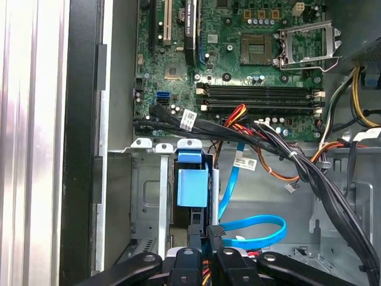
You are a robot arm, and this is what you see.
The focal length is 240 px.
Q: What is the depth value of the motherboard at 255,60 (cm)? Return JSON.
A: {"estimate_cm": 30.8}
Q: nearer the camera? the spot at 263,49 or the spot at 337,209
Return JSON.
A: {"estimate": "spot at 337,209"}
Q: which of the spot at 253,31 and the spot at 134,278 does the camera see from farther away
Return JSON.
A: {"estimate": "spot at 253,31"}
Q: For my depth test, please say which of the spot at 46,224 and the spot at 342,196 is the farther object. Return JSON.
A: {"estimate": "spot at 46,224"}
Q: Let me check the distance from the spot at 134,278 to the spot at 337,209. (in cm) Return JSON.
A: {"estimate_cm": 18.2}
